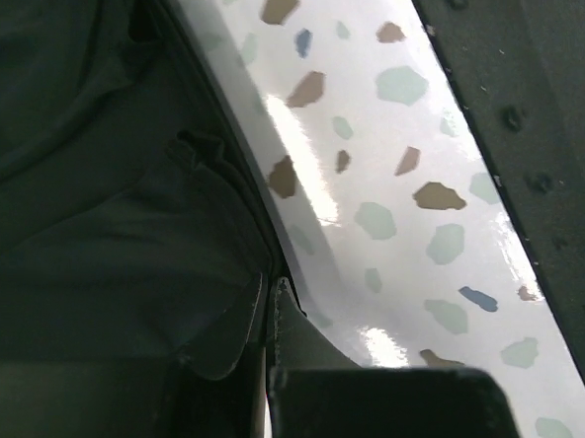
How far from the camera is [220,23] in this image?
0.183 metres

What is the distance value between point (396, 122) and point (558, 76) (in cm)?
6.0

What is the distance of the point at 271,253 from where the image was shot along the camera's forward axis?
182mm

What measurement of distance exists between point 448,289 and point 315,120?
94mm

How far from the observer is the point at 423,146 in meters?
0.161

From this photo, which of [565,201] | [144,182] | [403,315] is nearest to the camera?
[565,201]

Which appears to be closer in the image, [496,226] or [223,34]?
[496,226]

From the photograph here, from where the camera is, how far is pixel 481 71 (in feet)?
0.494

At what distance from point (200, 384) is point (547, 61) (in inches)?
6.50

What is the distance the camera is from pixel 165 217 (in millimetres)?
197

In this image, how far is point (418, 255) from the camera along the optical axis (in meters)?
0.166

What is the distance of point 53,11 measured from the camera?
207 millimetres

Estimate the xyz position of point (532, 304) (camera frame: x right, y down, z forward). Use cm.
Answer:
(9.7, 3.5, 15.5)

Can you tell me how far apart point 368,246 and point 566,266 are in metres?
0.077

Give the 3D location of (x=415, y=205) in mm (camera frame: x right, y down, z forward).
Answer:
(53, -6, 164)

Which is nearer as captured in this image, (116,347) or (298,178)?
(298,178)

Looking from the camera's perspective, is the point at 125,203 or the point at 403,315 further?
the point at 125,203

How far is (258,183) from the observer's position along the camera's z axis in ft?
0.607

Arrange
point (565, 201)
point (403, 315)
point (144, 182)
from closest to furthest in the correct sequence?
point (565, 201) < point (403, 315) < point (144, 182)

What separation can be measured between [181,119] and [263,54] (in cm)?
5.2

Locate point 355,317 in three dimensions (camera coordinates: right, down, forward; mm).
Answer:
(29, 45, 177)

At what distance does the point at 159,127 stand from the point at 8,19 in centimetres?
11.5

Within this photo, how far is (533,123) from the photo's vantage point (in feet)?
0.481
